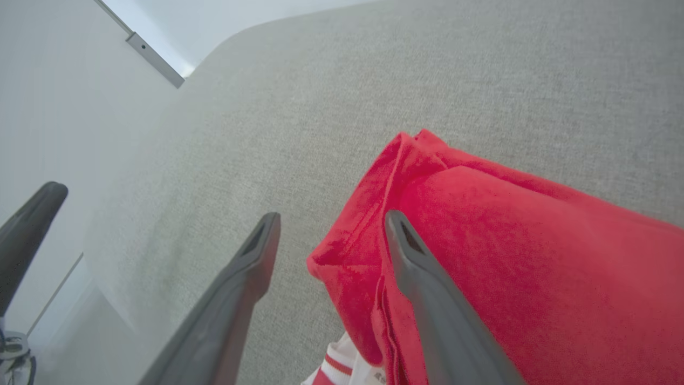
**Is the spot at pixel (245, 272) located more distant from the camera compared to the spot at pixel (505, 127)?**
no

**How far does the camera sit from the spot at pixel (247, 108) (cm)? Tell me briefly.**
Around 30.4 centimeters.

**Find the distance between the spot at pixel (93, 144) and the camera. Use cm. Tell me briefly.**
I'd say 92.9 centimeters.

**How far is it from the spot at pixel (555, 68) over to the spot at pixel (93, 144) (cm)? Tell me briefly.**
I get 127.1 centimeters.

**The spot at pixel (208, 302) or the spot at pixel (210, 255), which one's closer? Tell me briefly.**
It looks like the spot at pixel (208, 302) is nearer.

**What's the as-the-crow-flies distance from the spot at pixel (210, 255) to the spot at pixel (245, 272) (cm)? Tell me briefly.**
Just about 17.2 centimeters.

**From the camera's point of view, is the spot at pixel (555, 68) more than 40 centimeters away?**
no

